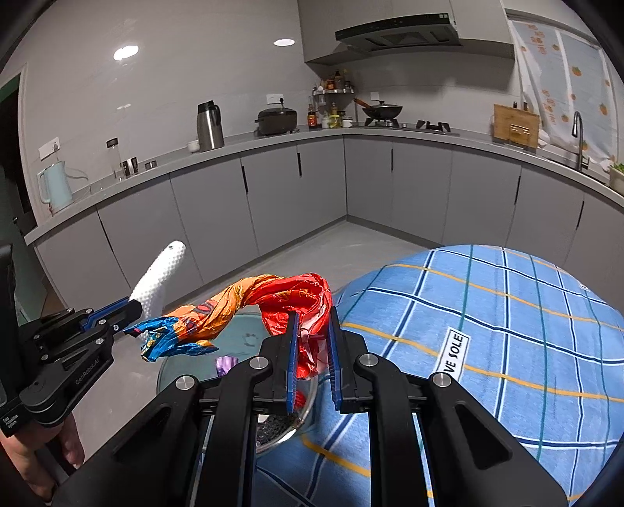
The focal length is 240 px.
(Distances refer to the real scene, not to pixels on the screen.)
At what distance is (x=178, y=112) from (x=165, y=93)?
0.19m

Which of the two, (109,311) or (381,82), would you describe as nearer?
(109,311)

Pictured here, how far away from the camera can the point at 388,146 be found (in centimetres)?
139.4

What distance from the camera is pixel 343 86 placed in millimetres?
1802

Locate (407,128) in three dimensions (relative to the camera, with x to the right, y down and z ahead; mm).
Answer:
(662, -853, 1354)

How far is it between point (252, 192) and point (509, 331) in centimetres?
130.3

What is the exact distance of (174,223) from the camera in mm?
1048

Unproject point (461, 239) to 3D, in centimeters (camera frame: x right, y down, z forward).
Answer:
(95.2, -10.3, 128.9)

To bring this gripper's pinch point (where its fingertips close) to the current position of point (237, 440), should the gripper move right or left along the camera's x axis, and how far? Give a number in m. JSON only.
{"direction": "left", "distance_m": 0.018}

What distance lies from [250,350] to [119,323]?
0.27 m

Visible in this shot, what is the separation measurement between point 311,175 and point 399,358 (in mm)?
1466

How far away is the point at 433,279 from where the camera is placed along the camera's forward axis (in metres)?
0.35

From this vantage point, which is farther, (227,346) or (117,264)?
(117,264)

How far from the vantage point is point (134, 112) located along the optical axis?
1045 mm

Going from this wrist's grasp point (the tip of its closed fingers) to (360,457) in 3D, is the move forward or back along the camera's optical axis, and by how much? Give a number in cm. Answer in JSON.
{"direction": "forward", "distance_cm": 2.1}

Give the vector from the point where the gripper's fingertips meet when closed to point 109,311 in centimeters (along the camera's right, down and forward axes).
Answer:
(-16.8, 1.0, 1.8)

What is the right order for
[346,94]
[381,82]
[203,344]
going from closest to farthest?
[203,344]
[381,82]
[346,94]

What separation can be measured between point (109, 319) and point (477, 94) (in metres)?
2.11

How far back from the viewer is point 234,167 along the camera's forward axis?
116.4cm

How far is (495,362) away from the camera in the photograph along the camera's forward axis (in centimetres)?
21.0

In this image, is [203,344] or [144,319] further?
[144,319]

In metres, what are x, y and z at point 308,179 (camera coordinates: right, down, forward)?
(-0.003, -0.509, 1.544)

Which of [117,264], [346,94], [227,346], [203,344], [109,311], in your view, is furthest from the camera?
[346,94]

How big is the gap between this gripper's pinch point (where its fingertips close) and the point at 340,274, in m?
1.30

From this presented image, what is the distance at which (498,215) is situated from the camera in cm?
103.3

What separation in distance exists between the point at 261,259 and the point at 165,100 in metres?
1.32

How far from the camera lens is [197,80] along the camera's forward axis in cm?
123.5
